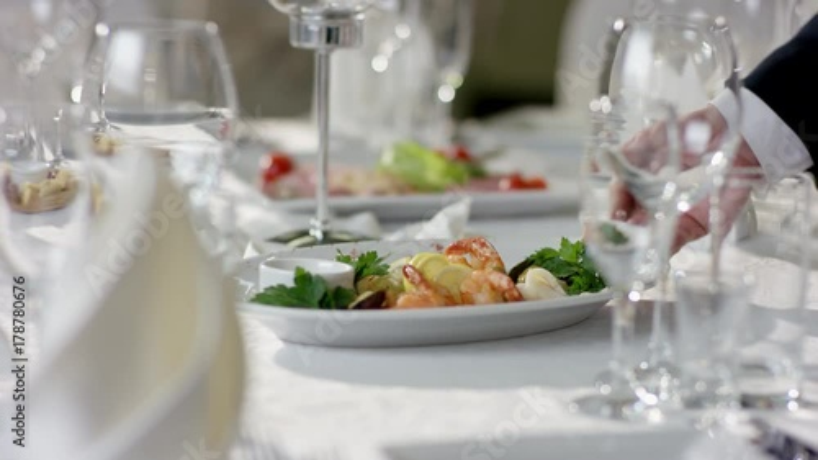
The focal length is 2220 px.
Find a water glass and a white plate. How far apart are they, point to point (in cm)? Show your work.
Water glass: at (776, 295), depth ≈ 137.4 cm
White plate: at (413, 320), depth ≈ 146.6 cm
Gap in the image plane ≈ 22.5 cm
Depth gap = 146.6 - 137.4 = 9.2 cm
Distance = √(gap in the image plane² + depth gap²) = √(22.5² + 9.2²) = 24.3 cm
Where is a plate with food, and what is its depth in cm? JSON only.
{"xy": [422, 293], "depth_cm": 149.1}
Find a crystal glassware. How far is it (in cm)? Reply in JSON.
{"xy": [622, 243], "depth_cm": 134.2}
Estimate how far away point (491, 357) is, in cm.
147.2
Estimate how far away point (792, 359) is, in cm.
137.9
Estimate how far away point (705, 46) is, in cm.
162.4
